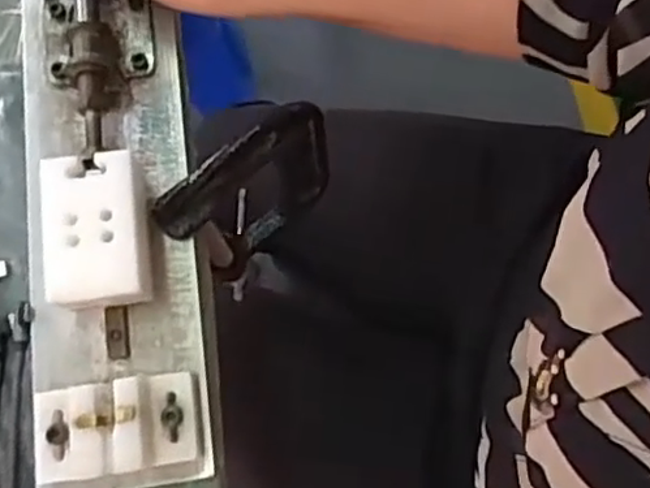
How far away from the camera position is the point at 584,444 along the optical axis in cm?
27.6

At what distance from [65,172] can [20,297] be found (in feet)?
0.271

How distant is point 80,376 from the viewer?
37.7cm

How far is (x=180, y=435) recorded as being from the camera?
0.366 meters

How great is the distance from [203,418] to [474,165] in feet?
1.026

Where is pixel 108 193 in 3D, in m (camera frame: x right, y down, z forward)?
(-0.098, -0.024, 0.354)

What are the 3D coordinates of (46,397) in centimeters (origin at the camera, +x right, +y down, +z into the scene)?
(-12.7, 6.9, 36.7)

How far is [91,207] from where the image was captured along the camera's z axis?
0.353 meters

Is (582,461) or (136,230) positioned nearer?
(582,461)

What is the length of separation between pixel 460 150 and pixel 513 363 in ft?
0.776

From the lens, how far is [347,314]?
0.593 meters

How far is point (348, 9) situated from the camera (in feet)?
1.333

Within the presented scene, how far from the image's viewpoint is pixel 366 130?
24.67 inches

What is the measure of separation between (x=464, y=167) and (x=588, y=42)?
20.2 cm

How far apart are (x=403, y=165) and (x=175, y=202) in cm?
27.6

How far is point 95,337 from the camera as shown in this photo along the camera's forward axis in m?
0.383

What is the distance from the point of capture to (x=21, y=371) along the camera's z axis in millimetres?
389

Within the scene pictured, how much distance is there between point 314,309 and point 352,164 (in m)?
0.122

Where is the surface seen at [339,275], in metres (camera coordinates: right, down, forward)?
(0.012, 0.023, 0.608)
